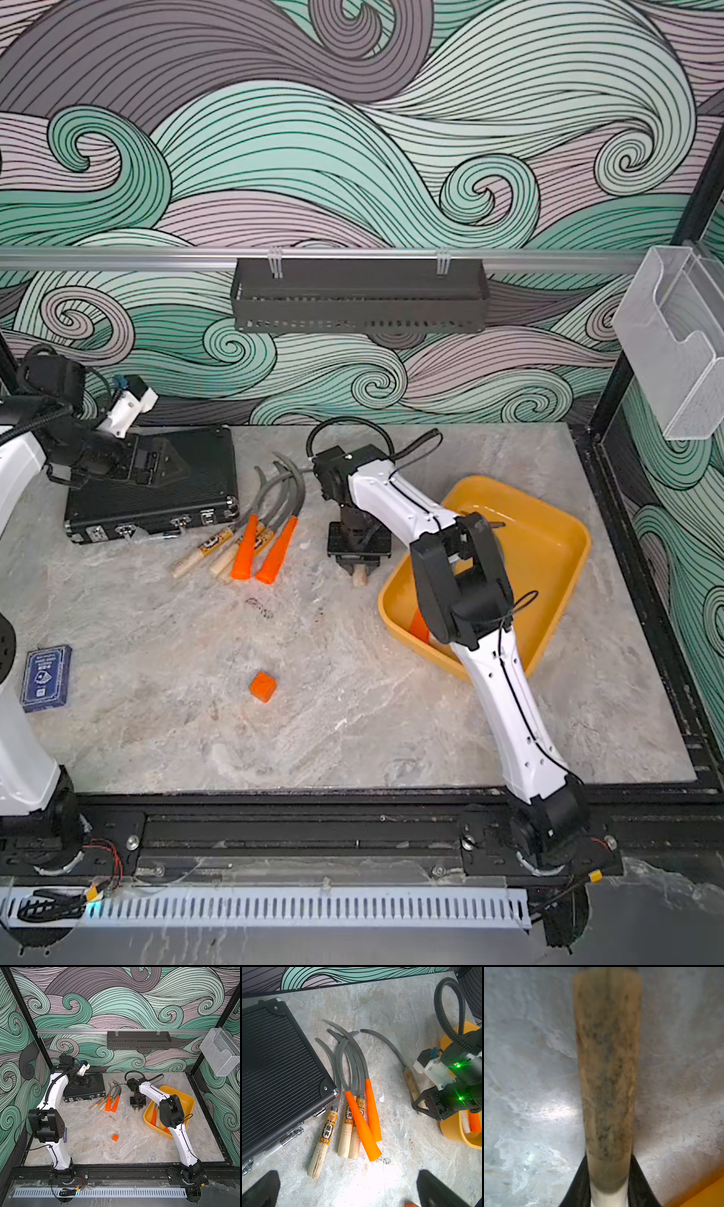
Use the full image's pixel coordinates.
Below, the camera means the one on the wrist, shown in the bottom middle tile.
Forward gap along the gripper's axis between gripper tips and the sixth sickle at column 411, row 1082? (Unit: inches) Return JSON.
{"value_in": 12.1}
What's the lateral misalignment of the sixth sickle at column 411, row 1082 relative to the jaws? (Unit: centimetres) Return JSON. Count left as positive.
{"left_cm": -18.0}
